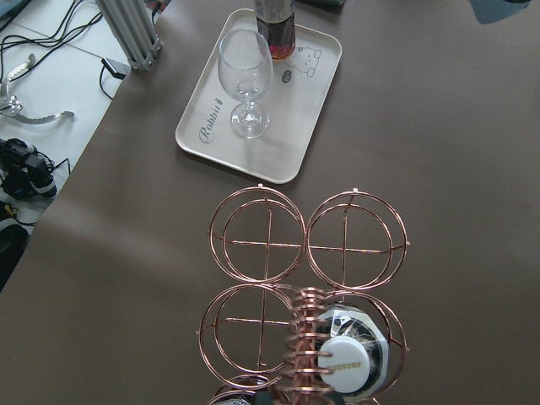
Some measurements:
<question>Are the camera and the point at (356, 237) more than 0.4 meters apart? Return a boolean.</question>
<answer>True</answer>
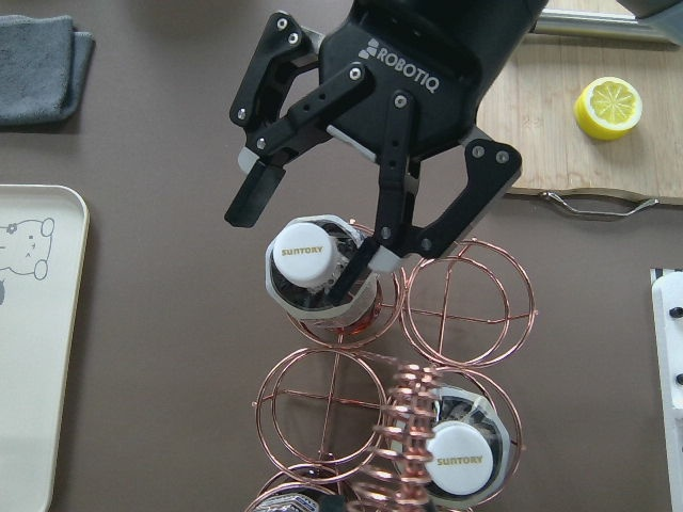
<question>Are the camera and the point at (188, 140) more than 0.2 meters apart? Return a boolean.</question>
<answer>True</answer>
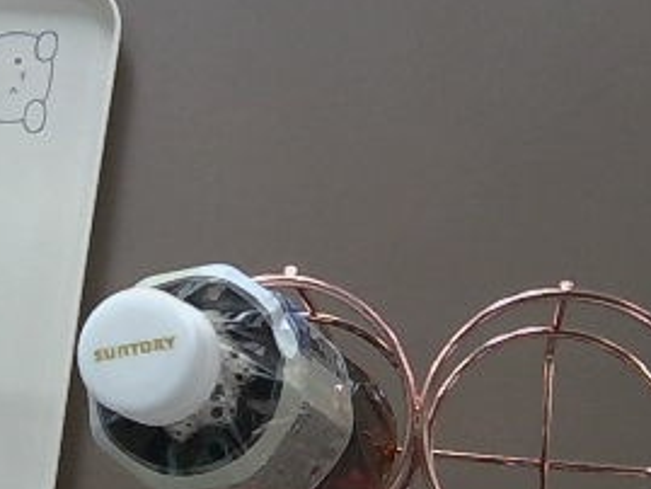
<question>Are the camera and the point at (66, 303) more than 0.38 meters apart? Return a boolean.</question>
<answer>True</answer>
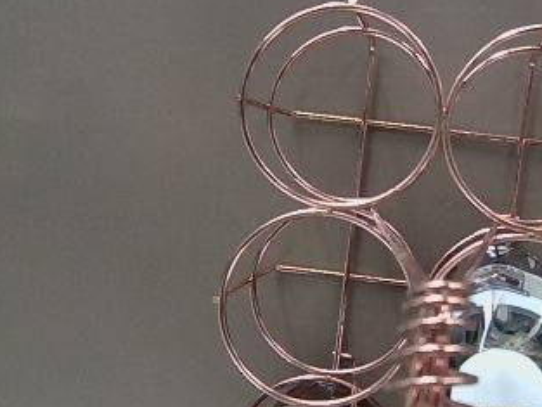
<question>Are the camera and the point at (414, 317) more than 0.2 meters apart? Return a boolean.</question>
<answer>True</answer>
